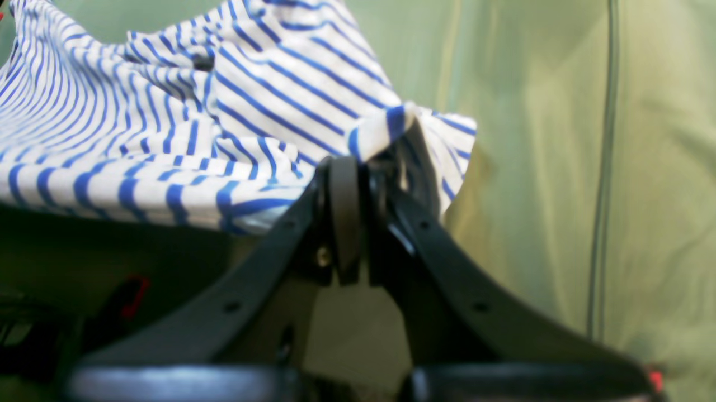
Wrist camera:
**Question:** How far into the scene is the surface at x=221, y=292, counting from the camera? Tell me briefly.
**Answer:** Roughly 6.2 centimetres.

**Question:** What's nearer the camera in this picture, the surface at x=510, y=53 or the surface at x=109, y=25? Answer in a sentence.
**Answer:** The surface at x=510, y=53 sits closer.

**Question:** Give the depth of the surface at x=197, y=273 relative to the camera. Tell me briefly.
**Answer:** Close to 25.6 centimetres.

